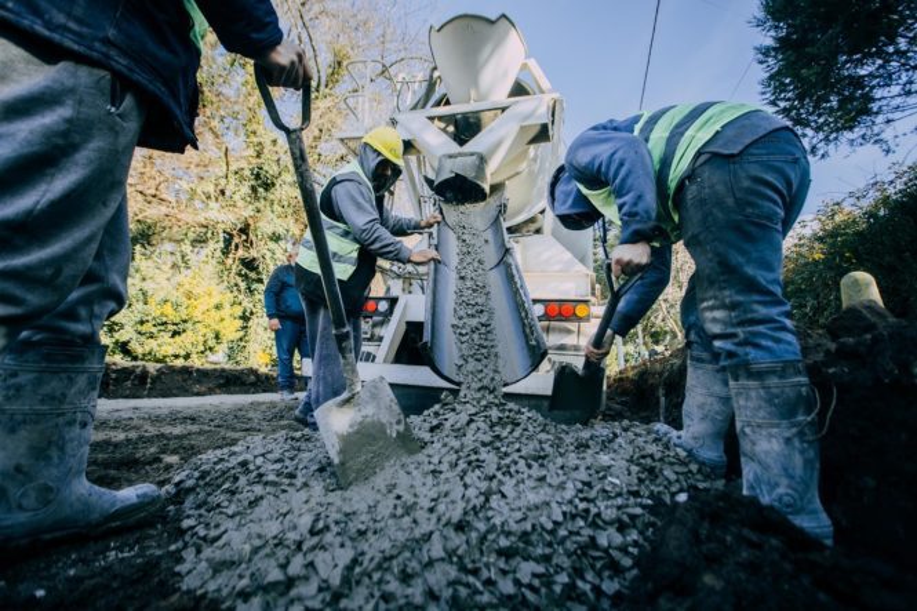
The object referred to as the rubber wader boot at [779, 442] is roughly 15 in long.
In camera coordinates, the rubber wader boot at [779, 442] has a depth of 40 in.
The width across the rubber wader boot at [779, 442] works out to 6 in.
